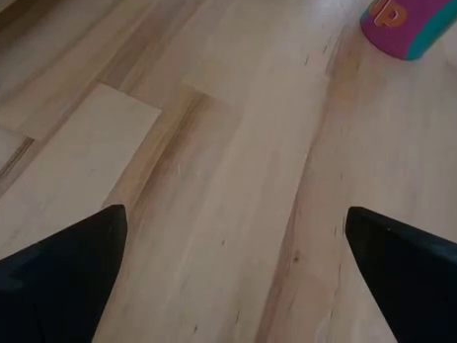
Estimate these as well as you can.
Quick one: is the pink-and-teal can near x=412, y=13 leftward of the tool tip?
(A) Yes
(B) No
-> (B) No
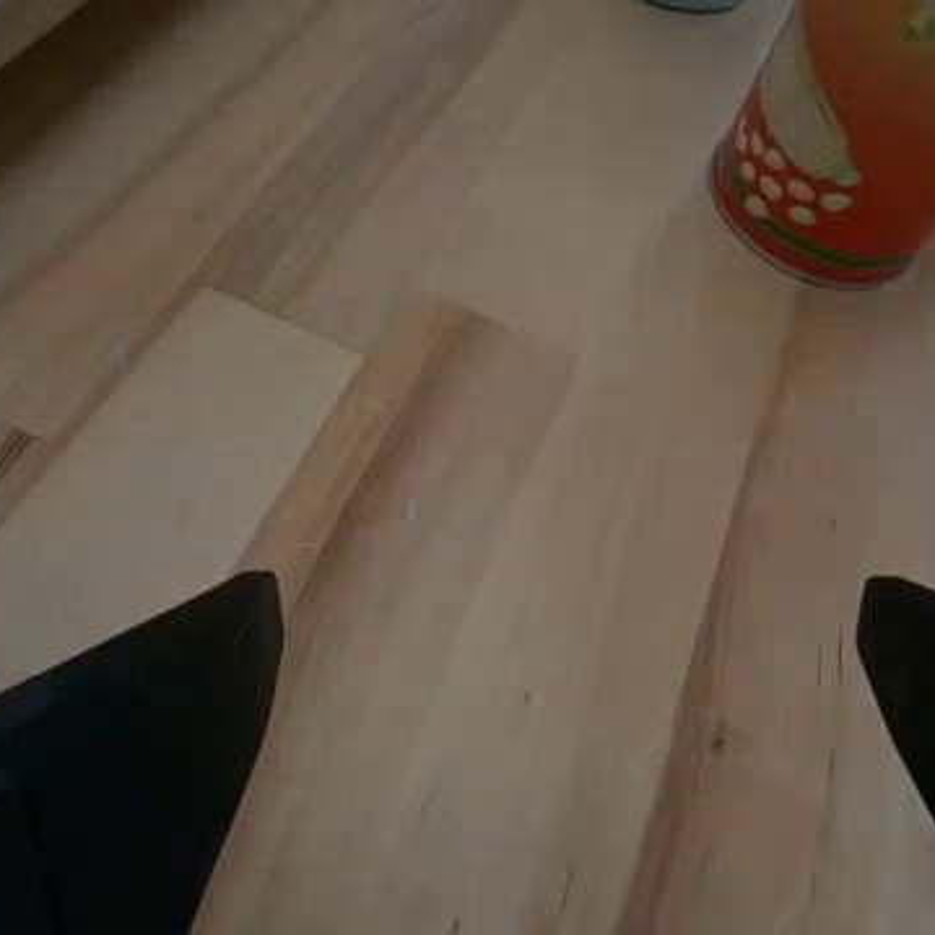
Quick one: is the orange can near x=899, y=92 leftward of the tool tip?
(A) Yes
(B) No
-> (B) No
